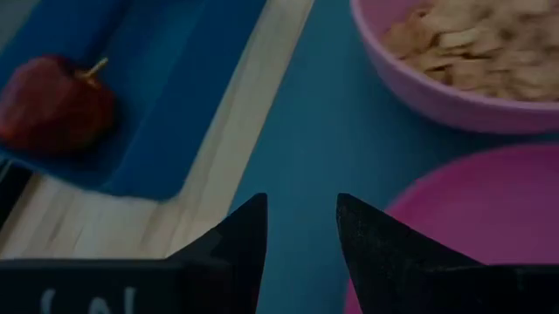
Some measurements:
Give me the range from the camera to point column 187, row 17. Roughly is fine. Seen from the camera, point column 187, row 17 lies at a depth of 29 centimetres.
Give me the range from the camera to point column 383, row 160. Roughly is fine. Seen from the camera, point column 383, row 160 lies at a depth of 18 centimetres.
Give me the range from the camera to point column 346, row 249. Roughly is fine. Seen from the camera, point column 346, row 249 lies at a depth of 10 centimetres.
